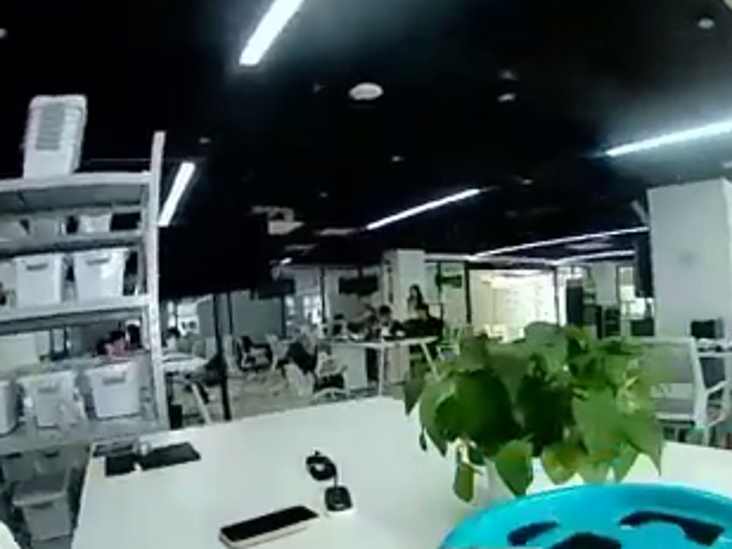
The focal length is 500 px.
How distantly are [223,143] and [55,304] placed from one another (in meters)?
2.638

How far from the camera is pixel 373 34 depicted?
107.33 inches

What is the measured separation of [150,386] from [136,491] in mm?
1362

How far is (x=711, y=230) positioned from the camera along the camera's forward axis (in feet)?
13.229

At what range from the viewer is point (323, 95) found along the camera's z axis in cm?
350.5

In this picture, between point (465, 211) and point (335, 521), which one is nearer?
point (335, 521)

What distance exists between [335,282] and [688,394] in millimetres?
4450

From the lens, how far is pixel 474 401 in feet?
1.896

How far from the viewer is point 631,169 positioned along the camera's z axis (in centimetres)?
450.1

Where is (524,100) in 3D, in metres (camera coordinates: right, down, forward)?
(1.104, -1.330, 3.410)

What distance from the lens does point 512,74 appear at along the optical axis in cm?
306.6

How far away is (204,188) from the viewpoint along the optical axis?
204.94 inches

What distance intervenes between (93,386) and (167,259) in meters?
0.704

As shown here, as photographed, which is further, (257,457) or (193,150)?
(193,150)

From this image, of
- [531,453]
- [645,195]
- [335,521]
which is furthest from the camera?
[645,195]

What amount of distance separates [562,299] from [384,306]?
2.119 m

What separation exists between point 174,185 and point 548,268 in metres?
4.116

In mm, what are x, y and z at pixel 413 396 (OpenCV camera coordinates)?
(64, 168, 669)

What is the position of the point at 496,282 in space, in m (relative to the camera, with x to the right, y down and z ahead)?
(1.507, 0.083, 5.645)

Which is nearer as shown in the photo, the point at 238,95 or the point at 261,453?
the point at 261,453

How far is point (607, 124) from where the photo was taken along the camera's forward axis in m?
3.607

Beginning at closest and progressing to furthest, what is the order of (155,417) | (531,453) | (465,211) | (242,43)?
(531,453) < (155,417) < (242,43) < (465,211)

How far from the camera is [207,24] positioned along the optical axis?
8.294 ft
